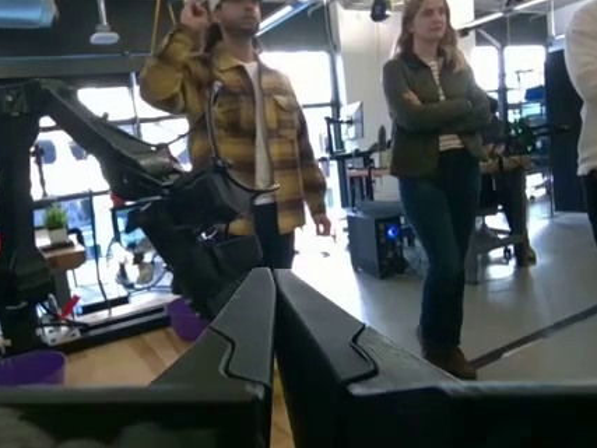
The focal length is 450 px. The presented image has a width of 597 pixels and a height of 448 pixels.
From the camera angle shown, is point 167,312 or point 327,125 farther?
point 327,125

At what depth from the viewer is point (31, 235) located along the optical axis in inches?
24.97

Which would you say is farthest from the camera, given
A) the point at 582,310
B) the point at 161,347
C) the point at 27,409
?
the point at 582,310

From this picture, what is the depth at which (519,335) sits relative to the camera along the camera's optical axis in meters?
2.642

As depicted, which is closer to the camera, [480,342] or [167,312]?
[167,312]

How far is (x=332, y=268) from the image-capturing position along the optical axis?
435.2 centimetres

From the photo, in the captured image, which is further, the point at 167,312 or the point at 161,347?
the point at 167,312

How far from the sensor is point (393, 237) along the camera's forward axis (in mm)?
3846

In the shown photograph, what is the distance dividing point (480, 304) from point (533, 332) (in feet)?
1.574

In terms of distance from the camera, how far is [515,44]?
17.080 ft

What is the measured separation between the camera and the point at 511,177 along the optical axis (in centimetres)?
368.0

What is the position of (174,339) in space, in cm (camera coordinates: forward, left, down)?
(71.3, 20.1, 18.6)

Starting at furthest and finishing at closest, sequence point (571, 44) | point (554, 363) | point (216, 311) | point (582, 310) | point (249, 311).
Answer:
point (582, 310) → point (554, 363) → point (571, 44) → point (216, 311) → point (249, 311)

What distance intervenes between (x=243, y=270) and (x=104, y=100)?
4.596 m

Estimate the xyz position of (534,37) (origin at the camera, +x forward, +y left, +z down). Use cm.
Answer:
(526.1, -255.8, -204.4)

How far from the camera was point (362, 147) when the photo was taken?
4809mm

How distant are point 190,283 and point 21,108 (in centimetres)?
32.9

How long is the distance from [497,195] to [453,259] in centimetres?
184.3

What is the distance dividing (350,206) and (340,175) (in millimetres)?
440

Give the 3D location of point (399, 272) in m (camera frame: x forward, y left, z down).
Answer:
(3.915, -0.818, 0.398)

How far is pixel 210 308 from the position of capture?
0.518 metres

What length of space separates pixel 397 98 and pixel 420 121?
0.448 ft

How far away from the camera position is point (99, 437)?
3.2 centimetres
